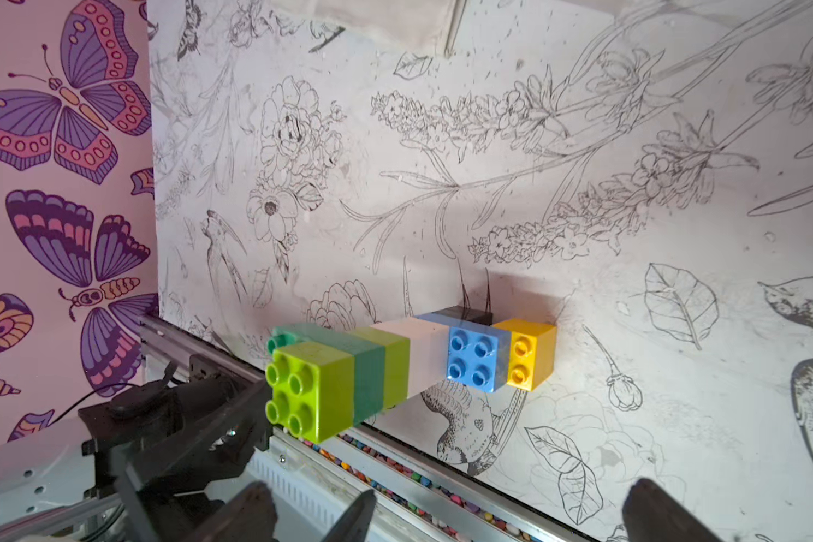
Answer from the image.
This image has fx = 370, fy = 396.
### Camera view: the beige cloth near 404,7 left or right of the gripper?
left

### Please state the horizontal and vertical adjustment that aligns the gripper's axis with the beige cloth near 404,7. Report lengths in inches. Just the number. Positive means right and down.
-1.5, -5.7

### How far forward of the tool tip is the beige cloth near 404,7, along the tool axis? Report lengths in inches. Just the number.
11.3

